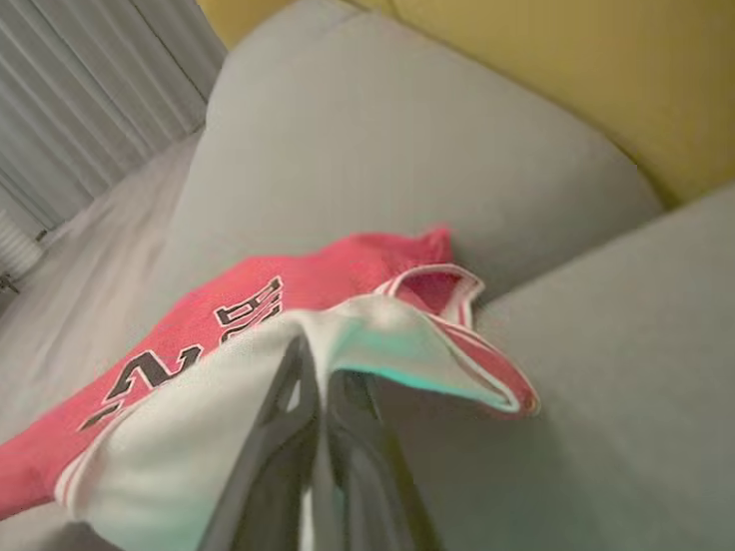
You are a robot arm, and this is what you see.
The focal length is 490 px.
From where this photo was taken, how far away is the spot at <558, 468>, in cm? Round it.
19 cm
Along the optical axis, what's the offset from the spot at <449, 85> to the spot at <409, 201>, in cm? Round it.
-16 cm
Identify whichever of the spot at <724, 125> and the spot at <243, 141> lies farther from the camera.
the spot at <243, 141>
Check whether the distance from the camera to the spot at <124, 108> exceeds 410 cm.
no
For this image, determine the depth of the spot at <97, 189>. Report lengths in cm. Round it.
346 cm
